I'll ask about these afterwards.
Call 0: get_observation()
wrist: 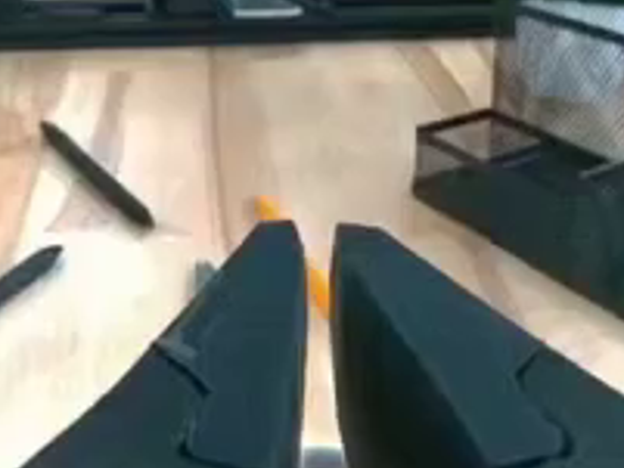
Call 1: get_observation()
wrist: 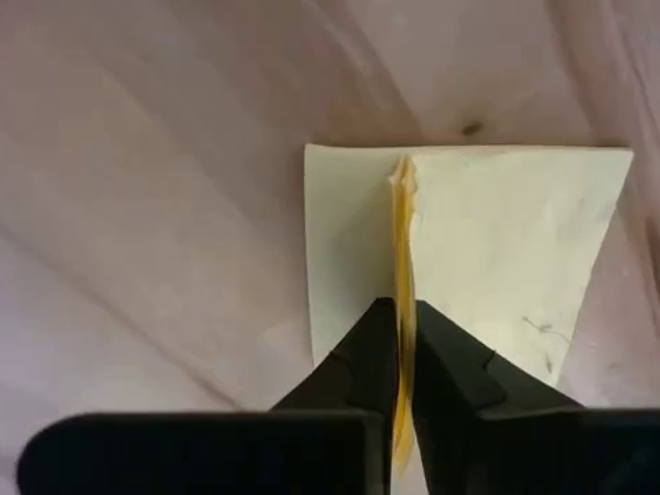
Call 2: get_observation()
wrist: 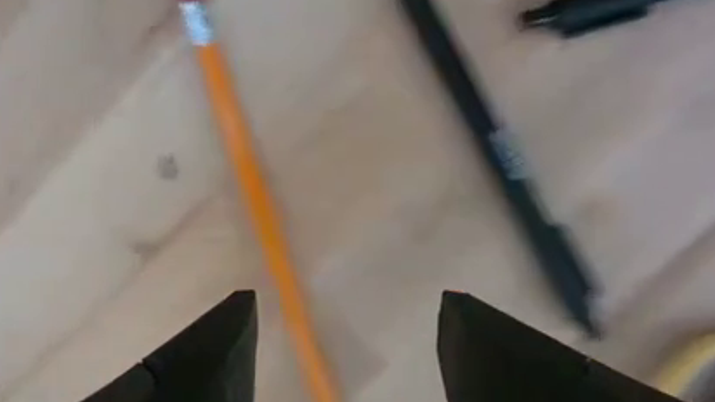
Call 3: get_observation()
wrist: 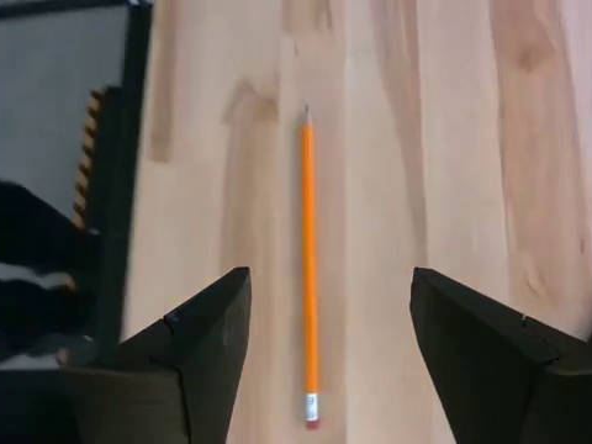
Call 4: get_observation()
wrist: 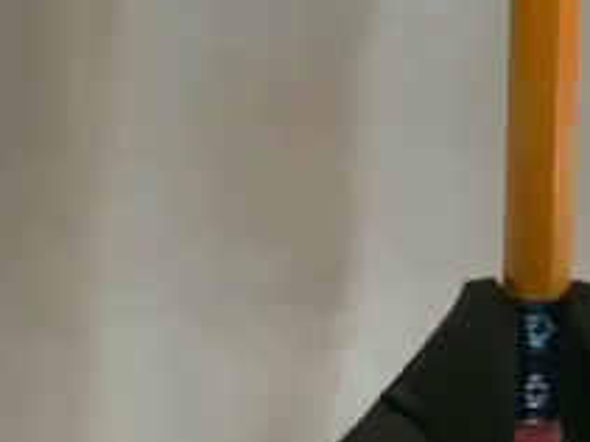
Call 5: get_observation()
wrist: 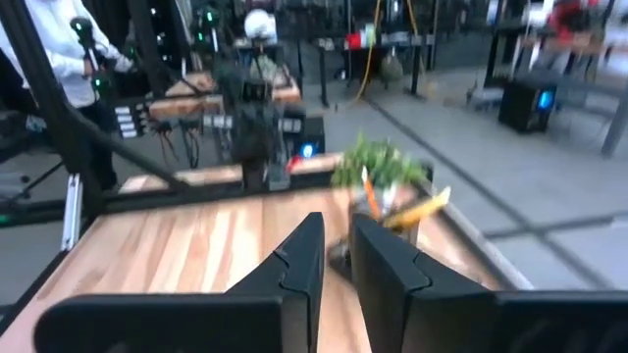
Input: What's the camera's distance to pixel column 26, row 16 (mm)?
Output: 551 millimeters.
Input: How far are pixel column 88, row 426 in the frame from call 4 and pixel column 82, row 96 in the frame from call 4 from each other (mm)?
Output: 60 millimeters.
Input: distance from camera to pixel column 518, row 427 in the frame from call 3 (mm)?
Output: 65 millimeters.
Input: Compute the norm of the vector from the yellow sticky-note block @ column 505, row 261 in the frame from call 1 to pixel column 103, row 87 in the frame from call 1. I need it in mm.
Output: 101 millimeters.
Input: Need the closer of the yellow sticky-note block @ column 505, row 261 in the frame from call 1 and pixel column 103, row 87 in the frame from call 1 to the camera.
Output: Pixel column 103, row 87 in the frame from call 1.
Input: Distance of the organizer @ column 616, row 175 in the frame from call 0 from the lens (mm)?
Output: 440 millimeters.
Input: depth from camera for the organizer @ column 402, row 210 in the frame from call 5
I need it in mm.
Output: 471 millimeters.
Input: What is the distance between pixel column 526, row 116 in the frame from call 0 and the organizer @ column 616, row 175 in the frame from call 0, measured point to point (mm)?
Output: 91 millimeters.
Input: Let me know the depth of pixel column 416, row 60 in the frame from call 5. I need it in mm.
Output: 4618 millimeters.
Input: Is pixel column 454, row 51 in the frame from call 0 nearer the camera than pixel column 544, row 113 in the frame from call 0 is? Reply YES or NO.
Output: NO.
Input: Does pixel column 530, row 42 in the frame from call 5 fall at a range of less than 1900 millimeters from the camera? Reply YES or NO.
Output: NO.
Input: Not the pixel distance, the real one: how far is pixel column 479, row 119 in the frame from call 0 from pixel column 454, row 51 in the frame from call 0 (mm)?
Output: 219 millimeters.
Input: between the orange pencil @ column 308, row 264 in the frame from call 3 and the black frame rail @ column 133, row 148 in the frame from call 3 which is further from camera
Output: The black frame rail.
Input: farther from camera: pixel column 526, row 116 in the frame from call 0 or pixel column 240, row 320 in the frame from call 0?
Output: Pixel column 526, row 116 in the frame from call 0.
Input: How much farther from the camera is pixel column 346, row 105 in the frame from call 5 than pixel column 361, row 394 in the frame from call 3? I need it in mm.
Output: 4267 millimeters.
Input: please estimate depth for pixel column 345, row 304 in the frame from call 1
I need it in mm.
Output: 123 millimeters.
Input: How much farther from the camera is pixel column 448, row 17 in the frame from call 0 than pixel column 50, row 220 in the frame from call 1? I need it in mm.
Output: 659 millimeters.
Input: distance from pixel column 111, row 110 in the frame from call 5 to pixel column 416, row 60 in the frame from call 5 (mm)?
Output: 4111 millimeters.
